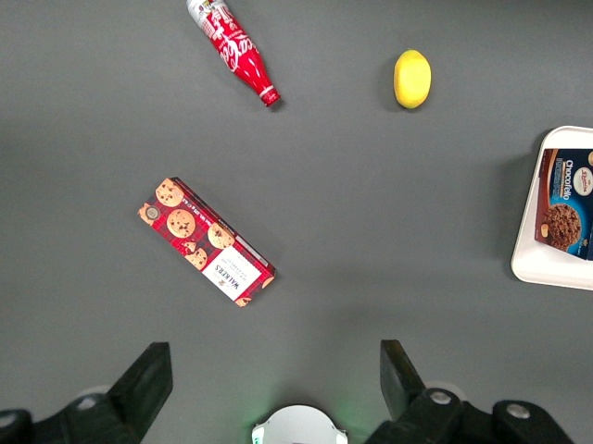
From the camera, how far is the spot at (565, 320)? I need it in centimeters. A rough figure will do. Digits only. 63
Pick the nearer of the spot at (425, 408) and the spot at (525, 395). spot at (425, 408)
Estimate the distance between the camera and the spot at (358, 329). I need it in centimeters. A rough figure will do. Digits only. 65
What's the camera depth reading for the spot at (15, 285)? I need it in centimeters. A rough figure will do. Digits only. 64
I want to know how far the spot at (517, 303) is from the camera. I need it in centimeters. A rough figure will do. Digits only. 63
Give me the depth of the spot at (532, 261). I need it in centimeters. A rough figure will do. Digits only. 61
Distance, the spot at (425, 408) to the spot at (532, 261)? I need it in centimeters. A rough figure will do. Digits only. 63
